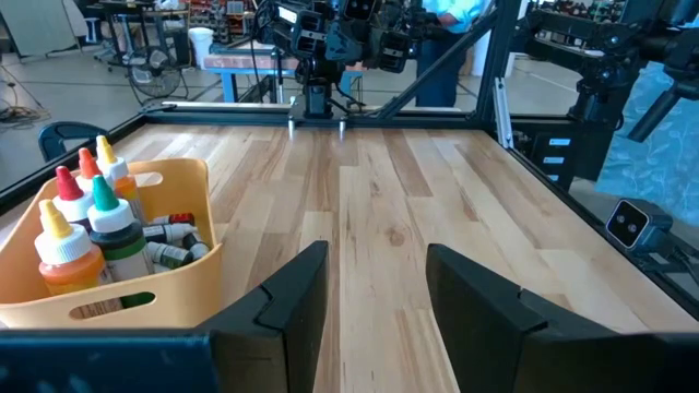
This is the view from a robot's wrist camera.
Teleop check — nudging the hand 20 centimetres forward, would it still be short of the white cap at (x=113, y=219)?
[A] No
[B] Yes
A
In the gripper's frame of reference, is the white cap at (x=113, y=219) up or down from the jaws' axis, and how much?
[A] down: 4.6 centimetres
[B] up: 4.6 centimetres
A
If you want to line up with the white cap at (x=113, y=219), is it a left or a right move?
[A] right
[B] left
B
